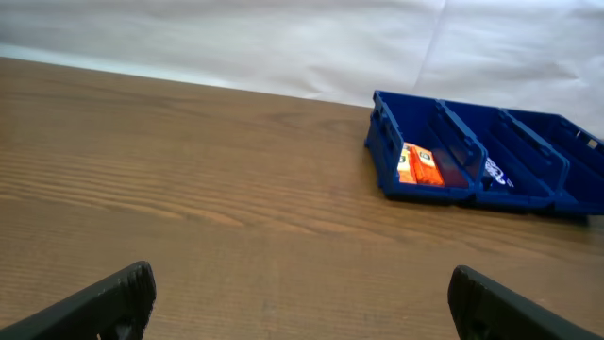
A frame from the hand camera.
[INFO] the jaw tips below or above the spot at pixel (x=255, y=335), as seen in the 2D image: above
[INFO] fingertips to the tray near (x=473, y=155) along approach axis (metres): 0.268
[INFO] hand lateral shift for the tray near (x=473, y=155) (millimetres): 191 right
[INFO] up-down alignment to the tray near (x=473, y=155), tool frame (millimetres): 68 down
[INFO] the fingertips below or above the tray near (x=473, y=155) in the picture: below
